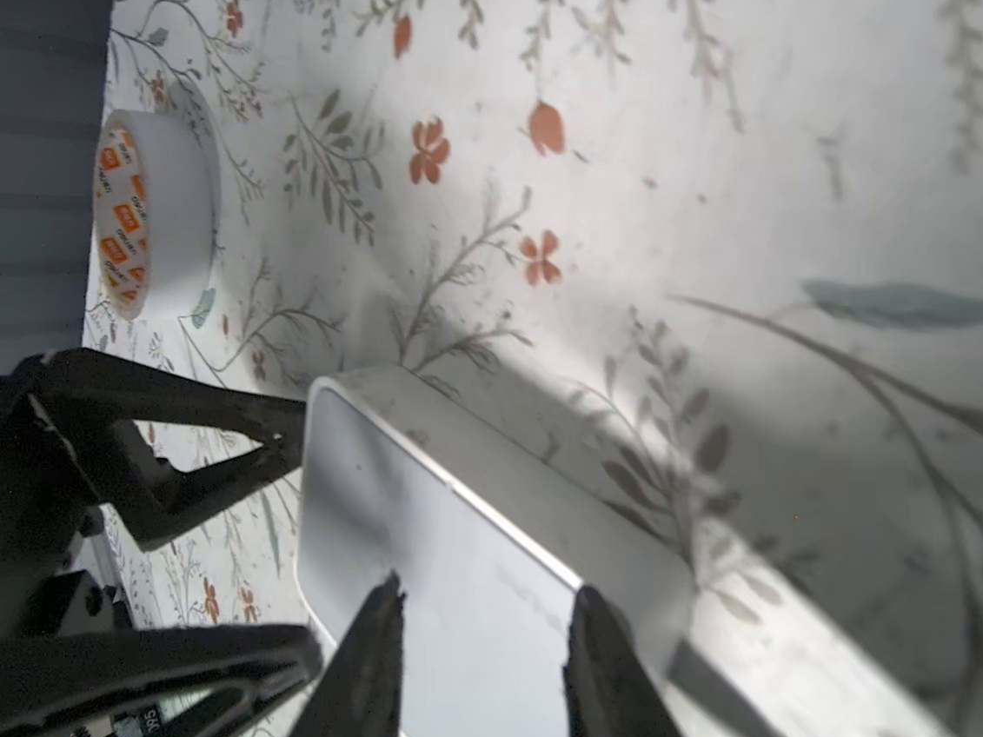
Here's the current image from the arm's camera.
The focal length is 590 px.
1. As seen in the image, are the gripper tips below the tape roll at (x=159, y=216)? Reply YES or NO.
YES.
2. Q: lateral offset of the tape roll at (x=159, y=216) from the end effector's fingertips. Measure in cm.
Left: 13.1 cm.
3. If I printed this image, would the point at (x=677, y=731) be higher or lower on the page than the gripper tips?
Lower.
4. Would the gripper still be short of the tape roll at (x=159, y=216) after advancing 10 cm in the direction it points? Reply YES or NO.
YES.
